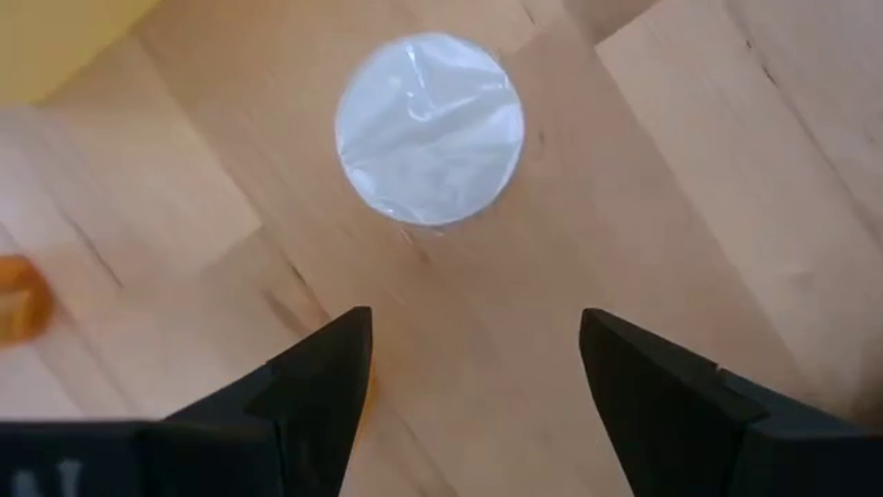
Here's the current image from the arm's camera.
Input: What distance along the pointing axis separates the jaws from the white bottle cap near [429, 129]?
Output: Estimated 6.7 cm.
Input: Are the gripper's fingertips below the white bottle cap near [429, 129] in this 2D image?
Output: Yes.
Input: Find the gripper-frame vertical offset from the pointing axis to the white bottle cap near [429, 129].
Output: Shift 3.9 cm up.
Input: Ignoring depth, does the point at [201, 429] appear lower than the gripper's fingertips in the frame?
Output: Yes.
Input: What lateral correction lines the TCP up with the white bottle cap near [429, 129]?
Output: It comes to 1.4 cm to the left.
